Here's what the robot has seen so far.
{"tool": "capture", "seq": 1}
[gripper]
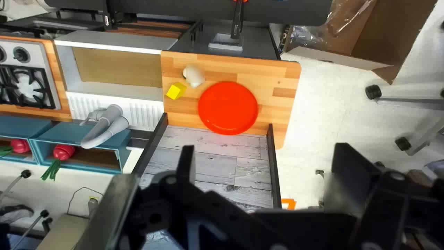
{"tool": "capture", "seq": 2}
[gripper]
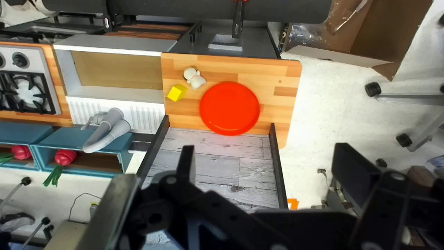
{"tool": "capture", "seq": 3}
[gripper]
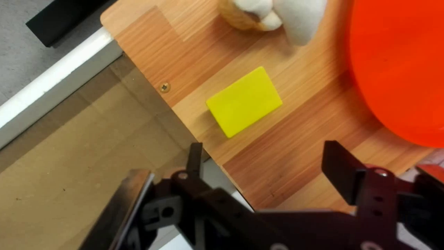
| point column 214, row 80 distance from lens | 7.0 inches. |
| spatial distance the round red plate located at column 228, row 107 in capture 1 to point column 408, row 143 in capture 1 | 43.4 inches. |
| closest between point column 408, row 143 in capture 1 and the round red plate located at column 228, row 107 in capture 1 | The round red plate located at column 228, row 107 in capture 1. |
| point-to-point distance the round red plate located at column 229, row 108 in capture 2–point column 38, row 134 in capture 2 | 24.2 inches. |
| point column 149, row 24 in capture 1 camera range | 40.0 inches. |
